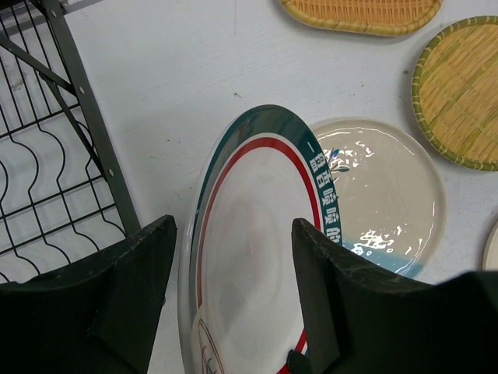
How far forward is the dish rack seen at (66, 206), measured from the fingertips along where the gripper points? 12.3 centimetres
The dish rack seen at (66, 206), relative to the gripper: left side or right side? Left
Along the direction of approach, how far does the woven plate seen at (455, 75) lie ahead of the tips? 25.0 centimetres
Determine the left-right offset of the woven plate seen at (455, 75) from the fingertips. 25.4 centimetres right
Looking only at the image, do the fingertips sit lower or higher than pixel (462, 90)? Lower
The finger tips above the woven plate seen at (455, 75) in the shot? No
